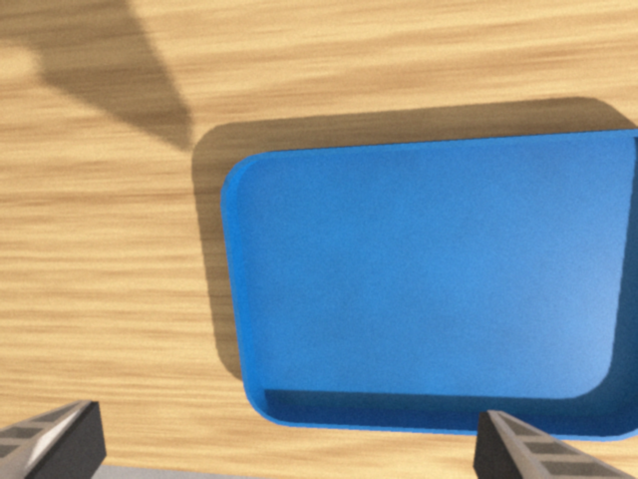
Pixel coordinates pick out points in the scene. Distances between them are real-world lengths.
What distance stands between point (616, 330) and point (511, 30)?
0.448 ft

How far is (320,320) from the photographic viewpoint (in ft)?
0.67

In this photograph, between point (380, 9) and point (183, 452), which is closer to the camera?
point (380, 9)

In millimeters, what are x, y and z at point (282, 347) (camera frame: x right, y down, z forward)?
(-19, 55, 212)

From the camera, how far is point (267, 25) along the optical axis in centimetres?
17.7

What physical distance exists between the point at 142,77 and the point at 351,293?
139mm

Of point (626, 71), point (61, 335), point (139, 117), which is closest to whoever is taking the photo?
point (626, 71)

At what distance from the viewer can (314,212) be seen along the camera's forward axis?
191mm

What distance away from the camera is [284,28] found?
176 millimetres

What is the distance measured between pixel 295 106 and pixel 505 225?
10.5 cm

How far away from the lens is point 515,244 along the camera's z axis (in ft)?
0.60

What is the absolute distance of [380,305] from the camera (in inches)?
7.81

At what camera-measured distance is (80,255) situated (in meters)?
0.22

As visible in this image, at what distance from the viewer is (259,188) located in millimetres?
192

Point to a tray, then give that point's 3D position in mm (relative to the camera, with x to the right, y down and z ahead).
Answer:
[440,283], at (56, 20, 191)

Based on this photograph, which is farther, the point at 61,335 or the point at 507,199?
the point at 61,335

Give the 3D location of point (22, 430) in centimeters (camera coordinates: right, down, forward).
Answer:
(-6.4, 4.1, 9.0)

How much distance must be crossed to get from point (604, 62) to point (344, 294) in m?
0.14
